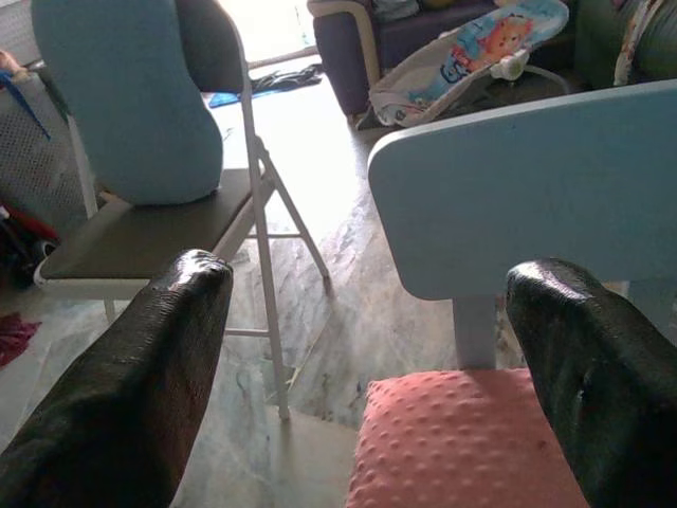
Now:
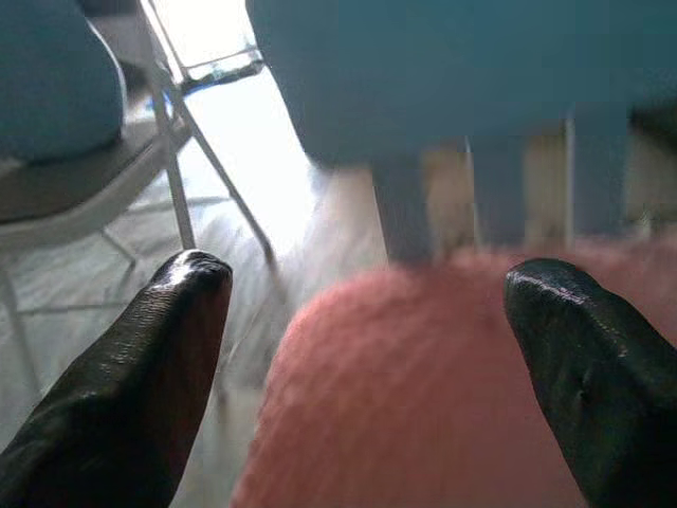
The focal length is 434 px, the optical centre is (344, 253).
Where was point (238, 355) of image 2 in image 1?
[298, 381]
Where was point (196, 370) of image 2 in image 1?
on the gripper
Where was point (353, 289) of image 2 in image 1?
[431, 391]
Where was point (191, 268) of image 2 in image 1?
on the gripper
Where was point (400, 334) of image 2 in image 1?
[470, 443]
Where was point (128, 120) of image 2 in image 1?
[222, 171]
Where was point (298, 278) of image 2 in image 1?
[354, 309]
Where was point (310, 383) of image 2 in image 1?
[399, 473]
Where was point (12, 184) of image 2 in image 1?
[126, 227]
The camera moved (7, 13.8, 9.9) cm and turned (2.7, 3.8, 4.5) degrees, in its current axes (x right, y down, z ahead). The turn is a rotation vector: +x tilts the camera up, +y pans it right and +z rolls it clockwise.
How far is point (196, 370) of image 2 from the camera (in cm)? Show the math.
Same point in image 1: it moves with the camera, so can't triangulate
Depth ≈ 7.9 cm
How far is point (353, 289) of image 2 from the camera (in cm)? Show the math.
Same point in image 1: (431, 391)
Lens distortion: small
With the camera's turn undone = (431, 391) rotated by (-2.7, -3.8, -4.5) degrees = (414, 406)
Disparity in y = 406 − 289 = 117 px
Pixels from centre = 406 − 253 = 153 px
Depth = (focal length × move down − pixels from centre × move ahead) / disparity = (434 × 13.8 − 153 × 9.9) / 117 = (5989.2 − 1514.7) / 117 = 4474.5 / 117 = 38.2 cm
